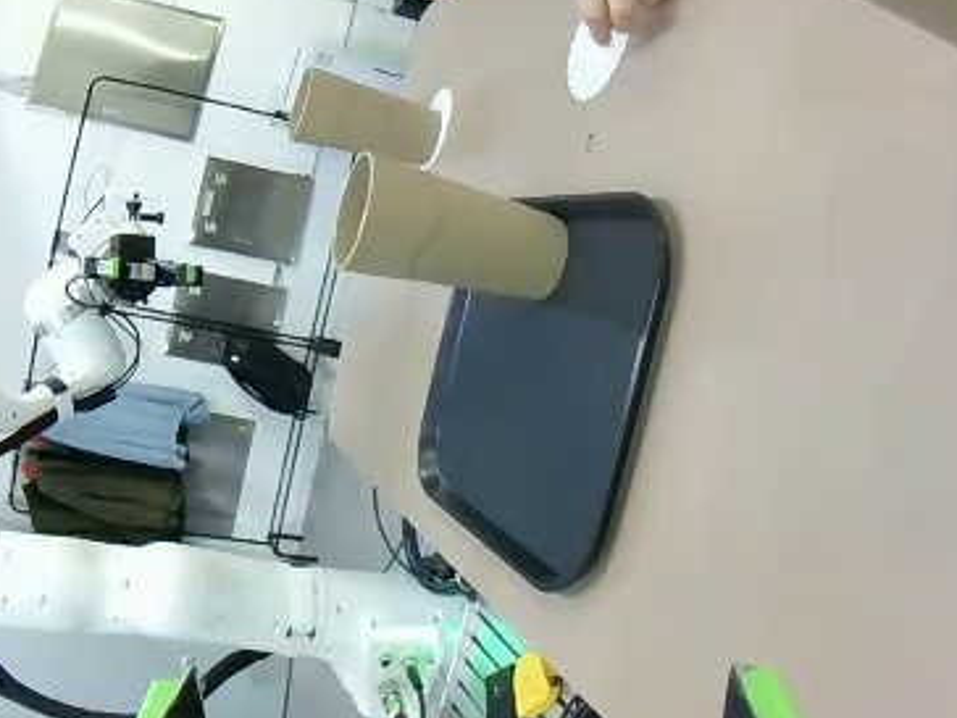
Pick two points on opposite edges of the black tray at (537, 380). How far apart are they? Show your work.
True size: about 26.5 cm
Opposite edges: (498, 555), (583, 194)
Size in pixels = sqrt((583 - 498)^2 + (555 - 194)^2) = 371 px
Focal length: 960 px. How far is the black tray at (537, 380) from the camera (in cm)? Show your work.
Distance from the camera = focal length * true size / size in pixels = 960 * 26.5 / 371 = 68.6 cm
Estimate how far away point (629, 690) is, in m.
0.527
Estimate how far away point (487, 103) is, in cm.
89.9
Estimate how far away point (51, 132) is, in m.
3.906
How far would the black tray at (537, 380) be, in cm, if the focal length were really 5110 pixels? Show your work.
Distance from the camera = focal length * true size / size in pixels = 5110 * 26.5 / 371 = 365.0 cm
